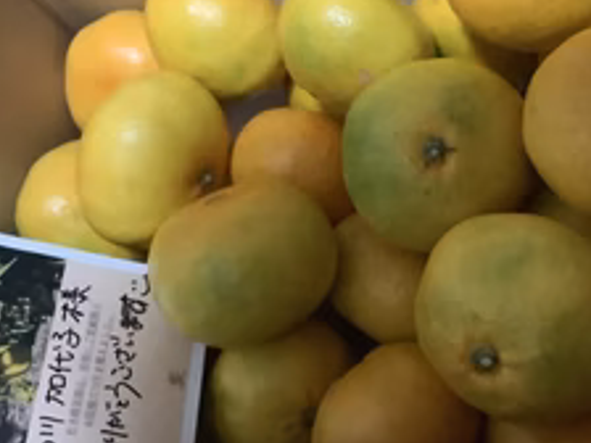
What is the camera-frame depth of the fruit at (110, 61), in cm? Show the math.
Edge pixels: (64, 92), (145, 28)
Actual size across the view: about 5.9 cm
Size in the image = sqrt((145 - 64)^2 + (92 - 28)^2) = 103 px
Focal length: about 940 px
Depth = focal length * actual size / size in the image = 940 * 5.9 / 103 = 53.8 cm
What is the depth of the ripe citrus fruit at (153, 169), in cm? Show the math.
Edge pixels: (148, 74), (146, 245)
Actual size across the view: about 8.5 cm
Size in the image = sqrt((148 - 146)^2 + (245 - 74)^2) = 171 px
Depth = focal length * actual size / size in the image = 940 * 8.5 / 171 = 46.7 cm
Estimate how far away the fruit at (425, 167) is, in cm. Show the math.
Edge pixels: (426, 59), (426, 253)
Actual size across the view: about 8.3 cm
Size in the image = 253 - 59 = 194 px
Depth = focal length * actual size / size in the image = 940 * 8.3 / 194 = 40.2 cm
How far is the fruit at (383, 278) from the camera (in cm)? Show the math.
Edge pixels: (363, 219), (363, 333)
Actual size across the view: about 5.6 cm
Size in the image = 333 - 219 = 114 px
Depth = focal length * actual size / size in the image = 940 * 5.6 / 114 = 46.2 cm
